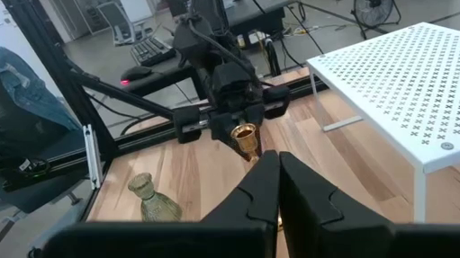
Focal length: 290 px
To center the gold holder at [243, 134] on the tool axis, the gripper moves 0.9 in to the left and 4.6 in down.
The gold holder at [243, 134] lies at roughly 16.2 in from the camera.
